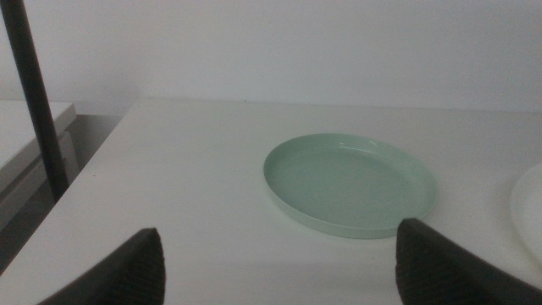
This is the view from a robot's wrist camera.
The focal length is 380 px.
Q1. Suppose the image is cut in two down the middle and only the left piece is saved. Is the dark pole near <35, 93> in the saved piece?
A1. yes

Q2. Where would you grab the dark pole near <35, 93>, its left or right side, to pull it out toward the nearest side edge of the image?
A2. left

